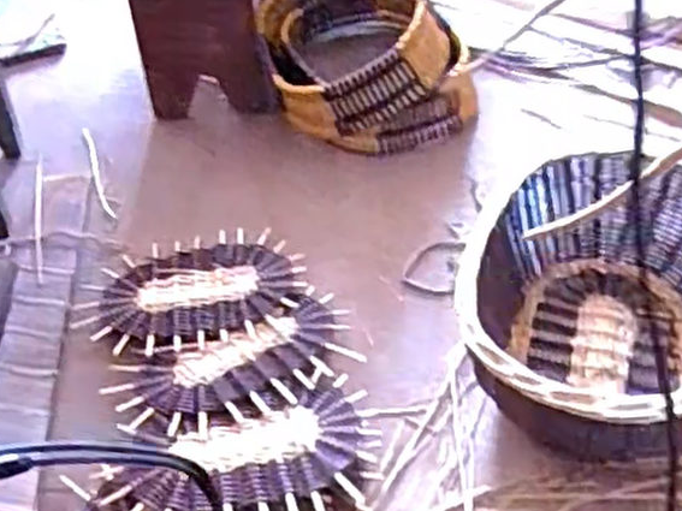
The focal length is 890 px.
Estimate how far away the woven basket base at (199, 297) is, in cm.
118.5
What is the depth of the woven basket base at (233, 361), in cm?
107.5
